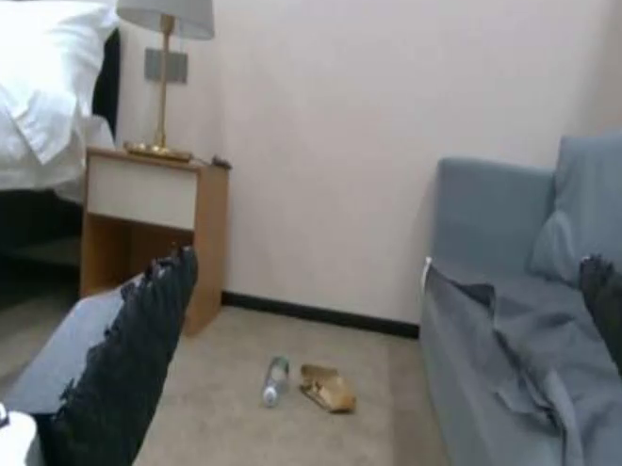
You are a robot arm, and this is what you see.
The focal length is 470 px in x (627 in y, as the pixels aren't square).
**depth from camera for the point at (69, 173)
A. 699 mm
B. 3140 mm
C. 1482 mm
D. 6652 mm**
C

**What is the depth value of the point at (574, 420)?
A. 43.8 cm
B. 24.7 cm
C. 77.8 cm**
A

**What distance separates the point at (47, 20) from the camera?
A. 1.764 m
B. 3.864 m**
A

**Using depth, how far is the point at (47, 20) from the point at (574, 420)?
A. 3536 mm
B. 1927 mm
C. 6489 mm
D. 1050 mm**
B

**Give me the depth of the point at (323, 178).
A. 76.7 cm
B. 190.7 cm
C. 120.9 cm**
B

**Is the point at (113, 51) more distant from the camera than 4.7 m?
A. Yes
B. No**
B

